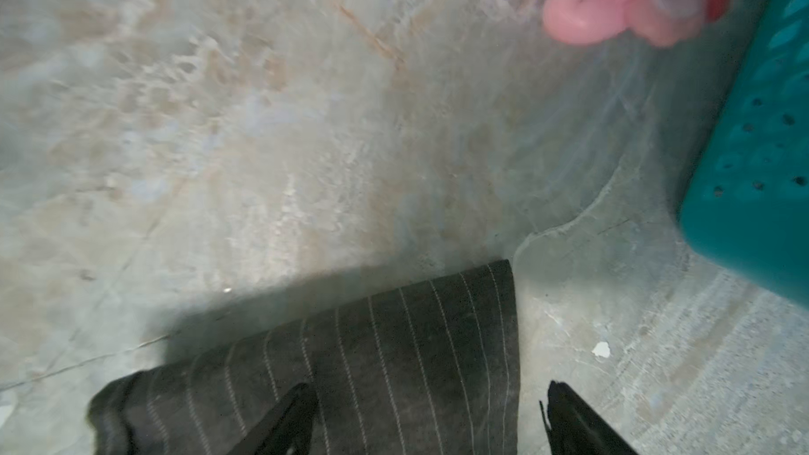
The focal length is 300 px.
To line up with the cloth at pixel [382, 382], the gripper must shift left.
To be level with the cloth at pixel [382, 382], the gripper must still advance 0.7 centimeters.
